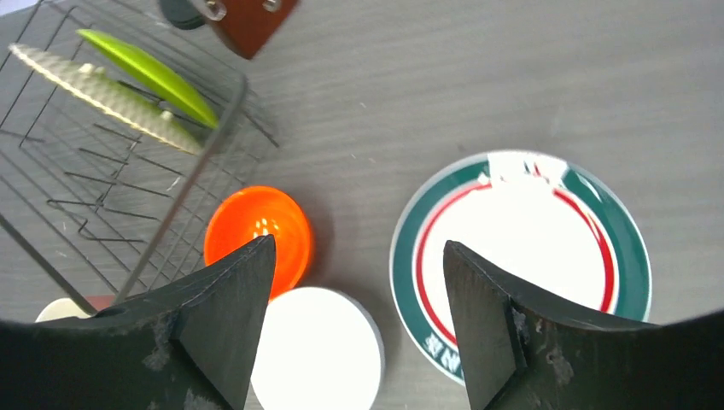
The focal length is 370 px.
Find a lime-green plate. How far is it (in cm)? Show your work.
Position in the image: (131, 59)
Edges: (142, 84), (158, 61)
Size in the image = √((158 − 142)² + (84 − 61)²) = 28 px
Actual size ≈ 2.5 cm
Depth = focal length × actual size ÷ size in the image = 370 × 2.5 ÷ 28 = 33.0 cm
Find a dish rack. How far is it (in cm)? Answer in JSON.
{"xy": [112, 198], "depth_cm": 48.3}
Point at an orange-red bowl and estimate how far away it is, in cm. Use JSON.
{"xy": [257, 213], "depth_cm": 37.1}
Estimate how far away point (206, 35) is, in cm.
48.5
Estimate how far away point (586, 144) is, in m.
0.328
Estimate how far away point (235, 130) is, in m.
0.444
